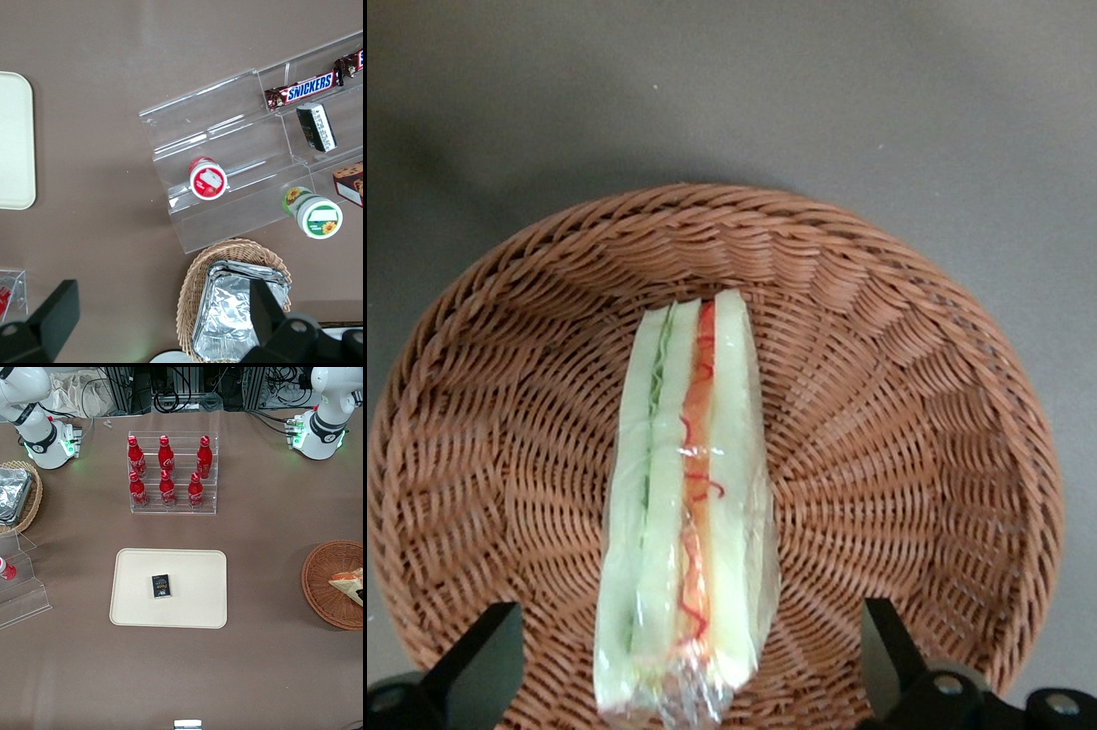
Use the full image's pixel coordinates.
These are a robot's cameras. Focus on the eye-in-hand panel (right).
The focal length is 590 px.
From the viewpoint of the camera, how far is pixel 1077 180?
25.6cm

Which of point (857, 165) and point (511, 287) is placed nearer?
point (511, 287)

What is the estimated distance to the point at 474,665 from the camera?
119 mm

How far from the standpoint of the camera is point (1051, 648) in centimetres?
29.9

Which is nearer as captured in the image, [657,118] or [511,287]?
[511,287]

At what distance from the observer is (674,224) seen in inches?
8.69

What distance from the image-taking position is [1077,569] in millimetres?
290

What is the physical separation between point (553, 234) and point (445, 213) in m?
0.09

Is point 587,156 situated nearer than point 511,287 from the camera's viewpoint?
No

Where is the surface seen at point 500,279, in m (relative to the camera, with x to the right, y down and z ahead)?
(-0.087, -0.032, 0.230)

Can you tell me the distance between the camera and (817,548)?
281mm

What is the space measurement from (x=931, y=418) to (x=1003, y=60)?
161 mm

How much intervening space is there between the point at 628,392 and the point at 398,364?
9.3 cm

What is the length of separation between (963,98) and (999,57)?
22mm

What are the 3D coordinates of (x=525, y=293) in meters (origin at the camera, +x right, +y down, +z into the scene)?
(-0.082, -0.028, 0.242)

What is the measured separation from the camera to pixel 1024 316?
26.9 centimetres

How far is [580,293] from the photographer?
0.849ft
